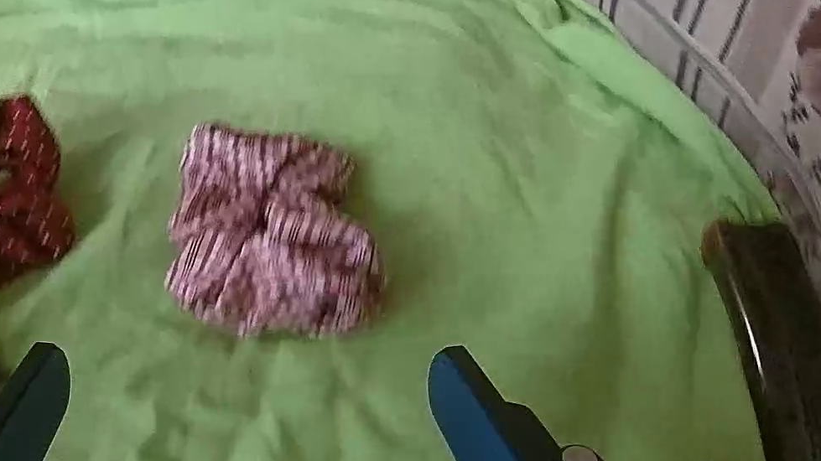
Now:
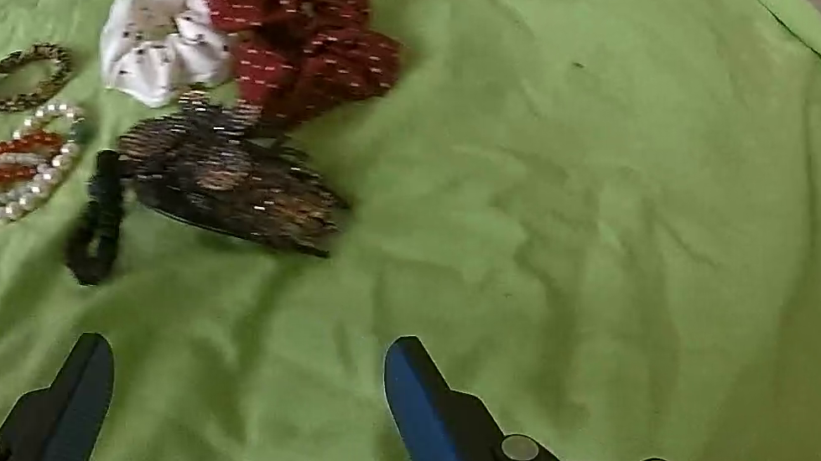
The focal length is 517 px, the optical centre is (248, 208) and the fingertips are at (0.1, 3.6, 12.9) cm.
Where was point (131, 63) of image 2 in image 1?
out of view
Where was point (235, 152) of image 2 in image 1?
out of view
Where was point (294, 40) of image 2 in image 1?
out of view
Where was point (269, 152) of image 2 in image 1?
out of view
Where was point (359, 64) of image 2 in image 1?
[29, 231]
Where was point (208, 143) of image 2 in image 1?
out of view
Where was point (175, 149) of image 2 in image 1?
out of view
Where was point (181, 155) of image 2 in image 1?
out of view
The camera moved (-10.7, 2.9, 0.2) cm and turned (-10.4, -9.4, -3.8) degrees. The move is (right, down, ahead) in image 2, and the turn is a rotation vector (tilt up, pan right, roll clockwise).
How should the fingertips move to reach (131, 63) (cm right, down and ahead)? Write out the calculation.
Same point in image 1: out of view, so can't triangulate
Estimated depth: about 25.8 cm
Right of the camera: about -6.1 cm
Down from the camera: about -7.6 cm
From the fingertips = (right, down, depth) - fingertips = (-6.1, -7.6, 25.8) - (0.1, 3.6, 12.9) = (-6.2, -11.2, 12.9) cm
Between the fingers? no
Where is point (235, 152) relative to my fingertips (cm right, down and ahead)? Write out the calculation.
Same point in image 1: out of view, so can't triangulate
Estimated depth: about 18.1 cm
Right of the camera = (x - centre x) * depth / focal length = (235 - 248) * 18.1 / 517 = -0.5 cm
Down from the camera = (y - centre y) * depth / focal length = (152 - 208) * 18.1 / 517 = -2.0 cm
From the fingertips = (right, down, depth) - fingertips = (-0.5, -2.0, 18.1) - (0.1, 3.6, 12.9) = (-0.6, -5.6, 5.2) cm
Between the fingers? no
